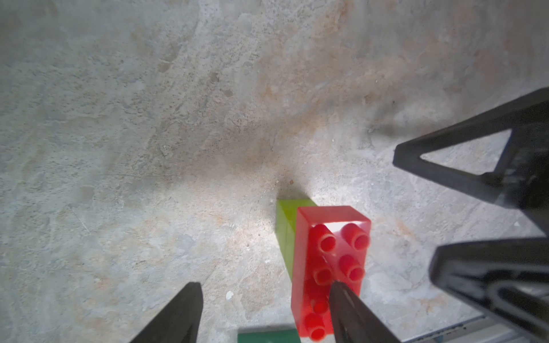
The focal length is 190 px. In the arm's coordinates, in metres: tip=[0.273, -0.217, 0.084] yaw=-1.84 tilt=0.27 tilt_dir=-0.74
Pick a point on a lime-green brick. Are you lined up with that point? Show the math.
Lime-green brick: pixel (286, 206)
Spot straight below the gripper: (257, 224)
Error right in the image ~ 0.023 m
Error up in the image ~ 0.018 m
Image right, in the arm's axes = (cos(yaw), sin(yaw)) = (cos(-1.84), sin(-1.84)) = (-0.266, -0.964)
Image up, in the arm's axes = (-sin(yaw), cos(yaw)) = (0.964, -0.266)
Move = error right * image right + error up * image up = 0.023 * (-0.266, -0.964) + 0.018 * (0.964, -0.266) = (0.011, -0.027) m
Target = tip + move = (0.273, -0.217) + (0.011, -0.027) = (0.284, -0.244) m
Distance to move = sqrt(0.011**2 + (-0.027)**2) = 0.029 m
Lined up (within 0.02 m)? 0.029 >= 0.02, so no
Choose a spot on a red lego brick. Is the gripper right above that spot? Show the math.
Red lego brick: pixel (332, 229)
Spot straight below the gripper: (257, 224)
Error right in the image ~ 0.032 m
Error up in the image ~ 0.028 m, ignoring height (the point only appears below the landing spot because of the viewpoint)
Image right, in the arm's axes = (cos(yaw), sin(yaw)) = (cos(-1.84), sin(-1.84)) = (-0.266, -0.964)
Image up, in the arm's axes = (-sin(yaw), cos(yaw)) = (0.964, -0.266)
Move = error right * image right + error up * image up = 0.032 * (-0.266, -0.964) + 0.028 * (0.964, -0.266) = (0.018, -0.038) m
Target = tip + move = (0.273, -0.217) + (0.018, -0.038) = (0.291, -0.255) m
Distance to move = sqrt(0.018**2 + (-0.038)**2) = 0.042 m
Lined up (within 0.02 m)? 0.042 >= 0.02, so no
